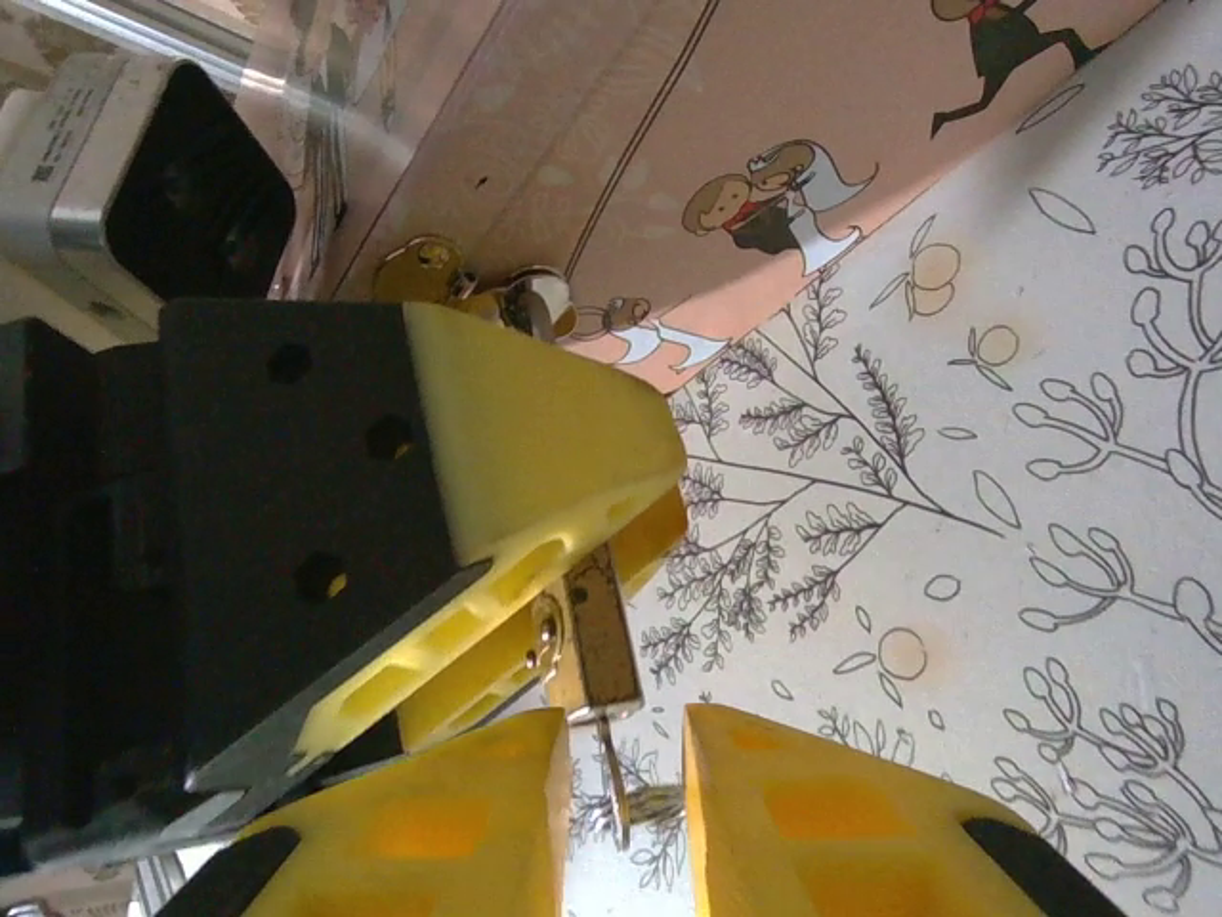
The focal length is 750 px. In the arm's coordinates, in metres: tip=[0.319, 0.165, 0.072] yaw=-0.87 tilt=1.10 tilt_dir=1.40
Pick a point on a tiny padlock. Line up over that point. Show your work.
Tiny padlock: pixel (596, 660)
Where the gripper would land: (895, 726)
Offset right in the image: about -0.004 m
Offset up in the image: about 0.010 m
Image right, in the arm's axes = (cos(yaw), sin(yaw)) = (cos(-0.87), sin(-0.87)) = (0.645, -0.764)
Image up, in the arm's axes = (-sin(yaw), cos(yaw)) = (0.764, 0.645)
Move = offset right * image right + offset up * image up = -0.004 * (0.645, -0.764) + 0.010 * (0.764, 0.645) = (0.005, 0.010) m
Goal = tip + move = (0.319, 0.165) + (0.005, 0.010) = (0.324, 0.175) m
Length of the move = sqrt(0.005^2 + 0.010^2) = 0.011 m
Already lined up (within 0.02 m)? 0.011 < 0.02, so yes
